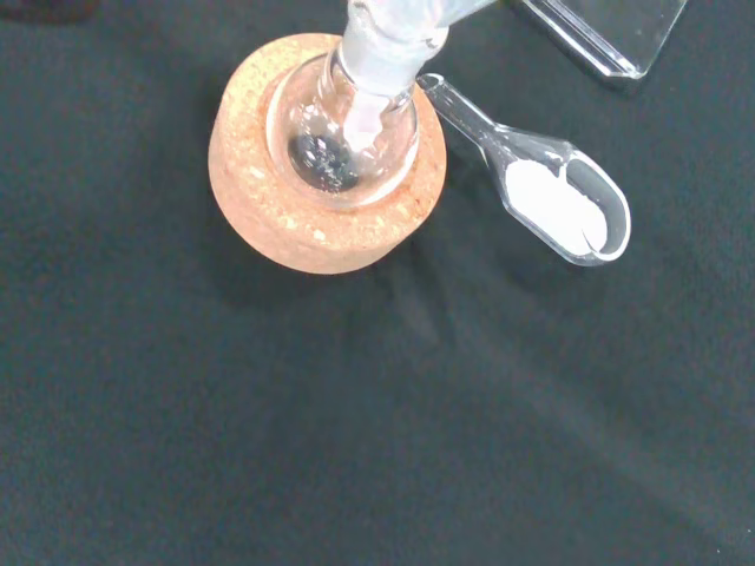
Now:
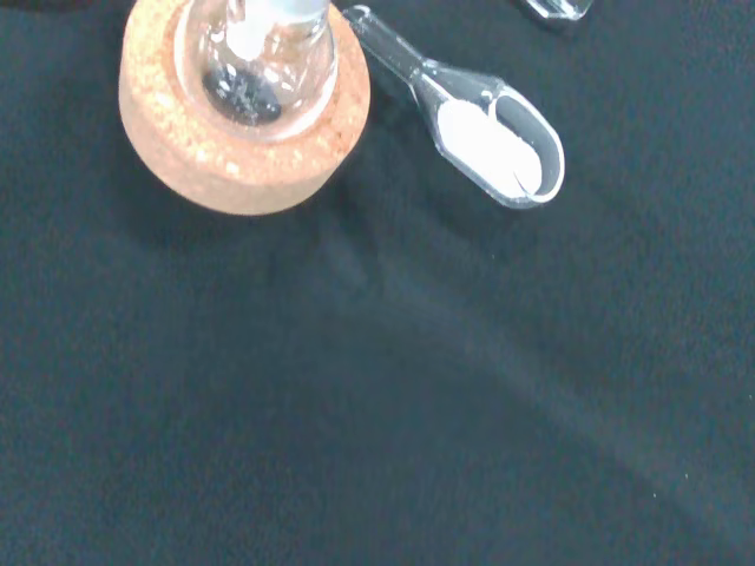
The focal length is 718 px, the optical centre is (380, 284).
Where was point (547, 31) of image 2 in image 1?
[609, 89]
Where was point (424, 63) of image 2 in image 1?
[495, 128]
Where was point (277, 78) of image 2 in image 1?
[360, 147]
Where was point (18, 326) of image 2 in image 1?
[116, 383]
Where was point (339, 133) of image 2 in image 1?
[417, 200]
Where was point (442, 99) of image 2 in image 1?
[511, 160]
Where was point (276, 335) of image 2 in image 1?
[353, 391]
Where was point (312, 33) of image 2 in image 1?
[398, 106]
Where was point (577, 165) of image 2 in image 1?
[640, 220]
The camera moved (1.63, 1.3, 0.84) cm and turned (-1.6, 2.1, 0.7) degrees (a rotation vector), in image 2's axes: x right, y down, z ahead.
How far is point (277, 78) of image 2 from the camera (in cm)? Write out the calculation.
In image 1: (360, 147)
Lens distortion: small
Corrected for the turn = (360, 147) rotated by (1.6, -2.1, -0.7) degrees = (332, 126)
Parallax in x = 332 - 277 = 55 px
Pixels from centre = 332 - 380 = -48 px
Depth = (focal length × move right - pixels from centre × move ahead) / parallax = (718 × 1.63 - (-48) × 0.84) / 55 = (1170.34 - (-40.32)) / 55 = 1210.66 / 55 = 22.0 cm
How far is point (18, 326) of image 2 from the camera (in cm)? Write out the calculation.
In image 1: (116, 383)
Lens distortion: small
Corrected for the turn = (116, 383) rotated by (1.6, -2.1, -0.7) degrees = (88, 367)
Parallax in x = 88 - 18 = 70 px
Pixels from centre = 88 - 380 = -292 px
Depth = (focal length × move right - pixels from centre × move ahead) / parallax = (718 × 1.63 - (-292) × 0.84) / 70 = (1170.34 - (-245.28)) / 70 = 1415.62 / 70 = 20.2 cm
